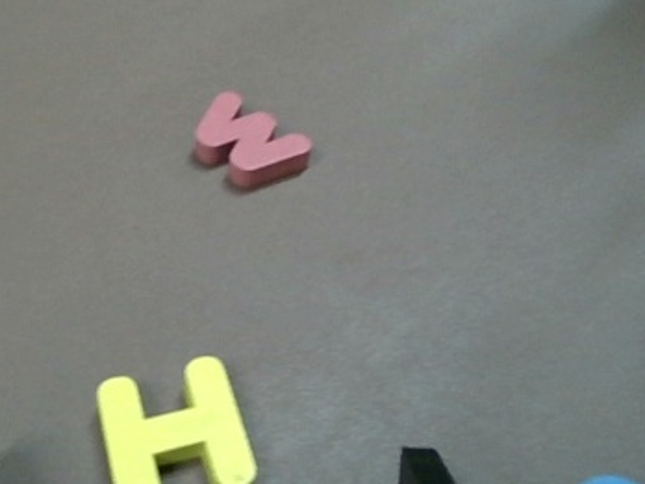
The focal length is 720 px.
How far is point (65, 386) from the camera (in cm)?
16.9
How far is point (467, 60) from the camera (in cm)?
26.1
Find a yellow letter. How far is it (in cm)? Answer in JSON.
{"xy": [204, 431], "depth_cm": 15.5}
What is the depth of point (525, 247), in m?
0.205
